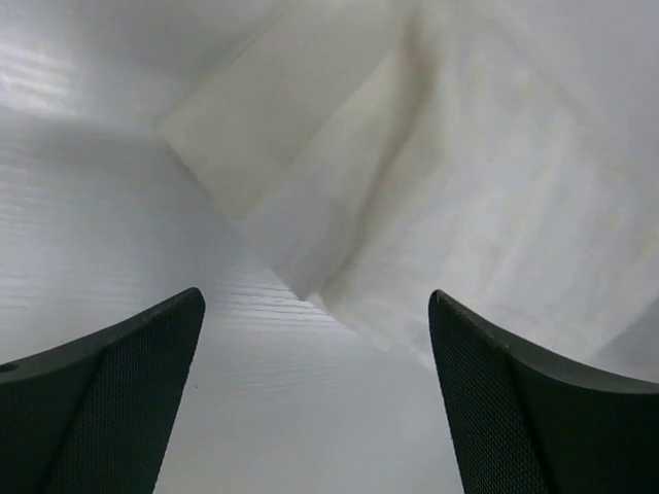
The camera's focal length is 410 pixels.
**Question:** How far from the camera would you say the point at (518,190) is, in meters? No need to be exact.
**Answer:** 0.28 m

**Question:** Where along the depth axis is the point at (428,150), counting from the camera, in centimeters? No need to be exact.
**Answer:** 24 cm

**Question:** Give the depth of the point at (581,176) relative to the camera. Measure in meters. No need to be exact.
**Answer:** 0.31 m

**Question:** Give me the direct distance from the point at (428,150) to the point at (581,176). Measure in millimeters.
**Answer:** 155 mm

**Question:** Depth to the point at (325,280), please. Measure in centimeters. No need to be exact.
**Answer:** 24 cm

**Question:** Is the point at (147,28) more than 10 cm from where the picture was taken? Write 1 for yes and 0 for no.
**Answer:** 1

